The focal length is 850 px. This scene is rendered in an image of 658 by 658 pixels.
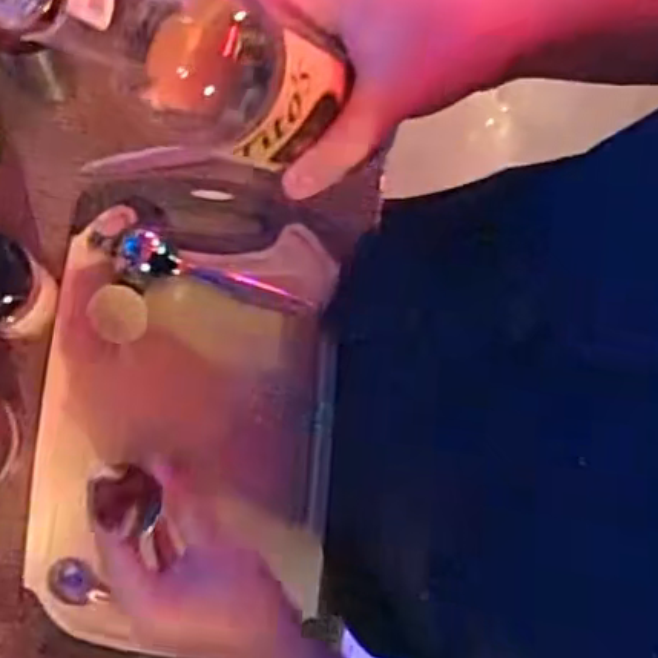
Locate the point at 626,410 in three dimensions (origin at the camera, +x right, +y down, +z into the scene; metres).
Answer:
(0.213, 0.055, 0.670)

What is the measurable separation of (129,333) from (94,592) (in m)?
0.203

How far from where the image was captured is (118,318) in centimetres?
68.7

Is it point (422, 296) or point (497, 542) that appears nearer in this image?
point (497, 542)

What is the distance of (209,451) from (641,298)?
35.1 cm

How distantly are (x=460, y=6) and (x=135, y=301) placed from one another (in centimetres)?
38.5

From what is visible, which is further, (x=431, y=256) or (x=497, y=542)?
(x=431, y=256)

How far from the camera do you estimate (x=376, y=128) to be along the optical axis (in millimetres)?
414

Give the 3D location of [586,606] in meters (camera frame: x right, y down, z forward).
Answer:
(0.166, 0.179, 0.621)

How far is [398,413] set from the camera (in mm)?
691

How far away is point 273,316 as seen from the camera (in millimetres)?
707

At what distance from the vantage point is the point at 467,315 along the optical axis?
70.6 cm

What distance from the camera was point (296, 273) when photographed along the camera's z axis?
0.723m

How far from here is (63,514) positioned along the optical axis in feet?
2.244

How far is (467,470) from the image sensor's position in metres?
0.674

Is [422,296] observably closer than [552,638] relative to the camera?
No

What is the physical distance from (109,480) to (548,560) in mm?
307

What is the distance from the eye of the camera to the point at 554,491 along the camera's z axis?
661 millimetres

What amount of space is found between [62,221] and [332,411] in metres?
0.282

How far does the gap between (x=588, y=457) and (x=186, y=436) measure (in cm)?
29.7

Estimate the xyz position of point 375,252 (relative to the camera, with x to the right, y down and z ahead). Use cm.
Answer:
(3.7, -6.6, 72.6)
